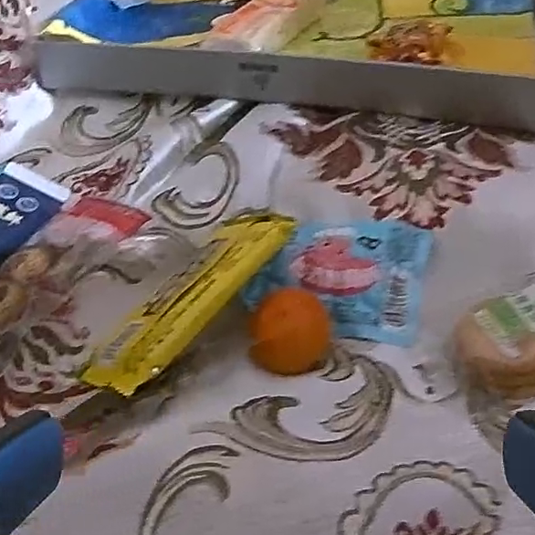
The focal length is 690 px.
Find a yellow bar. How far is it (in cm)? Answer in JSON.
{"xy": [184, 299], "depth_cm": 28.4}
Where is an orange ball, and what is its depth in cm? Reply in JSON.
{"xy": [291, 329], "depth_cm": 28.7}
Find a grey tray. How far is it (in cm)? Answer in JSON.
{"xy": [303, 85], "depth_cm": 39.6}
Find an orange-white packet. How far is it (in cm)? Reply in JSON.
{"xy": [276, 16], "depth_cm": 45.5}
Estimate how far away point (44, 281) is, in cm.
30.1
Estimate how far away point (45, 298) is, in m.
0.30
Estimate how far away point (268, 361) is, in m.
0.29
